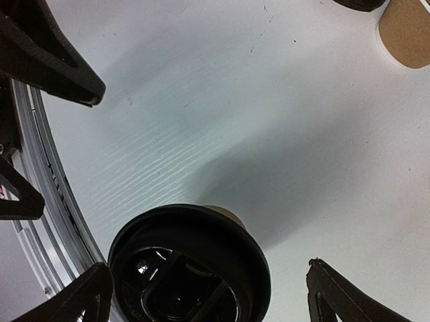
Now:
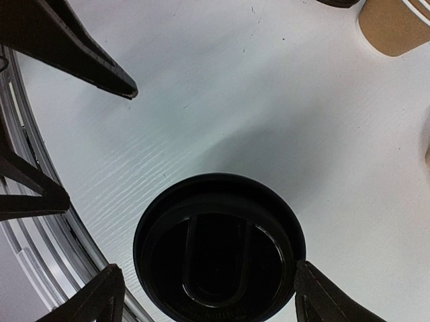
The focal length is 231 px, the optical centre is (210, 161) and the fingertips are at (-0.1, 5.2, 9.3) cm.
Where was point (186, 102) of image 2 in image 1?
[187, 100]
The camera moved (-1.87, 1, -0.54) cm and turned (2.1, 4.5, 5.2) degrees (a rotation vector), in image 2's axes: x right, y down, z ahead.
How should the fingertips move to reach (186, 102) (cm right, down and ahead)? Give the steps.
Match in image 1: (187, 100)
Lens distortion: small
With the camera's turn undone = (187, 100) rotated by (-2.1, -4.5, -5.2) degrees = (164, 111)
Disparity in x = 164 - 186 = -22 px
Pixels from centre = 164 - 210 = -46 px
Depth = (focal length × move right - pixels from centre × move ahead) / disparity = (231 × (-1.87) - (-46) × (-0.54)) / (-22) = (-431.97 - 24.84) / (-22) = -456.81 / (-22) = 20.8 cm
Right of the camera ≈ -2.2 cm
Down from the camera ≈ -5.5 cm
From the fingertips = (right, down, depth) - fingertips = (-2.2, -5.5, 20.8) - (-0.1, 5.2, 9.3) = (-2.1, -10.7, 11.5) cm
Is that point where the fingertips would close? no
